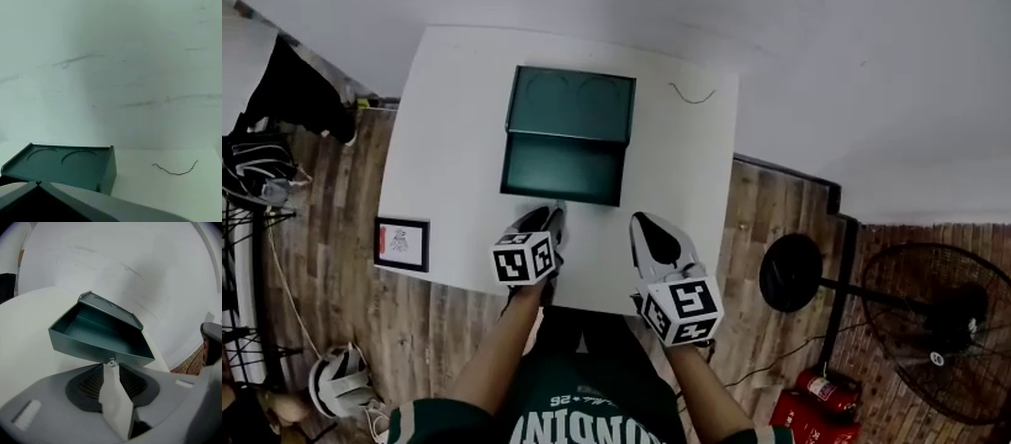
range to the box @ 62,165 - 34.7 centimeters
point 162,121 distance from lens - 46.1 centimeters
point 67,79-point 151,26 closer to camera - point 151,26
